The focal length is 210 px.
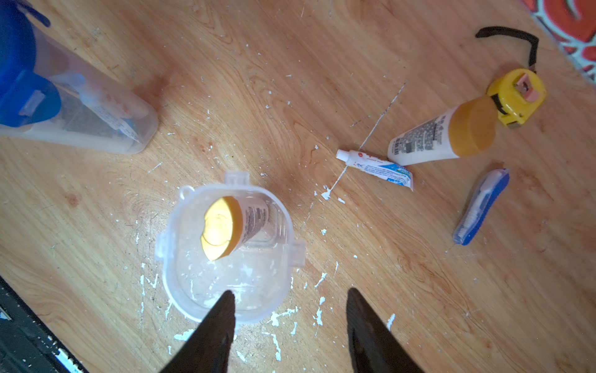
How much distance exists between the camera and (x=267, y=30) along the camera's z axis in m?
0.27

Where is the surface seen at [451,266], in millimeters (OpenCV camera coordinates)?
(209, 103, 272)

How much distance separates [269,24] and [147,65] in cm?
16.3

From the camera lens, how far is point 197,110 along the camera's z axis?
10.41 inches

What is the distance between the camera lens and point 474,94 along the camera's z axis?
0.28 metres

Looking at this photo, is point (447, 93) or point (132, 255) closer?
point (132, 255)

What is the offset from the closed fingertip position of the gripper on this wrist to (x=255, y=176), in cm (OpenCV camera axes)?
(-4.7, -5.7, 17.0)

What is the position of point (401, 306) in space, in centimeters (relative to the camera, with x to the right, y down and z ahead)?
(14.2, 14.9, 26.8)

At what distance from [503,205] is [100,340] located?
1.749 feet

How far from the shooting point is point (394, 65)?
276 millimetres

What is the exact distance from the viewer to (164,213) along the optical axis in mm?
259

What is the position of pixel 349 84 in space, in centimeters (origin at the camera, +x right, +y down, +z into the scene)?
(7.6, -11.9, 27.3)

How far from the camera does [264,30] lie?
271mm

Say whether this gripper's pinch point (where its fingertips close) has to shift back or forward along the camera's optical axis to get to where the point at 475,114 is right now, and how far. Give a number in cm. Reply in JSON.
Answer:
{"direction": "forward", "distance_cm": 6.0}

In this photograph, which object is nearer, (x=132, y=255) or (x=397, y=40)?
(x=132, y=255)

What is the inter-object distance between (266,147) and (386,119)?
0.529 ft

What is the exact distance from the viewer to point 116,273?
0.25 m

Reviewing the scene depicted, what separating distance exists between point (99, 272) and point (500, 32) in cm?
59.2

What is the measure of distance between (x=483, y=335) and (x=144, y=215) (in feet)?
1.50

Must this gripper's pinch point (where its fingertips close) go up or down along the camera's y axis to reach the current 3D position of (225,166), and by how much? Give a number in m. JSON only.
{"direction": "up", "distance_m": 0.069}

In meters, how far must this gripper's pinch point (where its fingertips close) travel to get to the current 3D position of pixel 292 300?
0.19

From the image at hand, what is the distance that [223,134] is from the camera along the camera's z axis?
0.27 meters

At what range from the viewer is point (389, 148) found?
268 millimetres

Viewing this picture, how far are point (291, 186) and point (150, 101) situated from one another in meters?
0.20

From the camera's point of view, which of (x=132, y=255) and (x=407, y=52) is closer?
(x=132, y=255)
